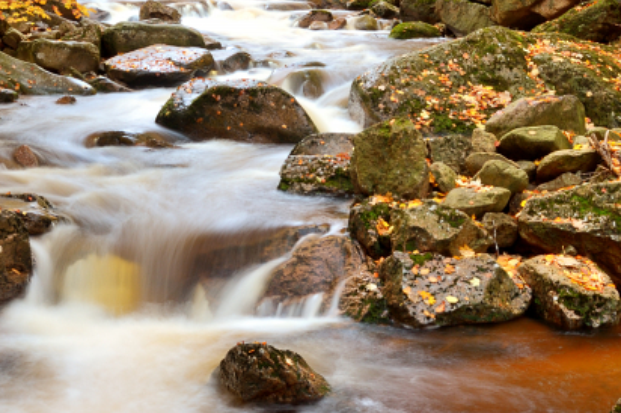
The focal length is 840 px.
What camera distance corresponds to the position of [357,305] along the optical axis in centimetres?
757

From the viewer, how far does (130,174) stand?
430 inches

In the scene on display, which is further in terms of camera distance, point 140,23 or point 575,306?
point 140,23

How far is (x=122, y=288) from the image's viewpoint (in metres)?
8.42

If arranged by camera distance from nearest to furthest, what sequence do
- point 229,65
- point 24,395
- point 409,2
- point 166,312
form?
point 24,395, point 166,312, point 229,65, point 409,2

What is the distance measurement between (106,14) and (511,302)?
48.1 feet

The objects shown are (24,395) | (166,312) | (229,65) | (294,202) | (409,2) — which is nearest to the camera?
(24,395)

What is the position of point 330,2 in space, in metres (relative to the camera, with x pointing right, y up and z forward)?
(0.55, 5.05, 21.09)

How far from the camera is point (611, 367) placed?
620 centimetres

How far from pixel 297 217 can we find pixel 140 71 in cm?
684

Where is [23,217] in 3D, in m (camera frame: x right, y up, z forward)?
(-2.84, -0.13, 8.58)

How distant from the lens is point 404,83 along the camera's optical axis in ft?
35.4

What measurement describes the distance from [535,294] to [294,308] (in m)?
2.22

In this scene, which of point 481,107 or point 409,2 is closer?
point 481,107

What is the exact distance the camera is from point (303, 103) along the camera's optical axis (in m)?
13.7

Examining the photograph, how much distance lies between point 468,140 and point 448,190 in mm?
1242

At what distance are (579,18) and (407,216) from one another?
752 centimetres

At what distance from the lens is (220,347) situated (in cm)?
720

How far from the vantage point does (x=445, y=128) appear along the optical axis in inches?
404

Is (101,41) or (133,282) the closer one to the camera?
(133,282)

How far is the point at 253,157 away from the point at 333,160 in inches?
66.3

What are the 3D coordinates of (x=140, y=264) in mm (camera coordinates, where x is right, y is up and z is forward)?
(-1734, -610, 8780)

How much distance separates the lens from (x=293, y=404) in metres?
5.98
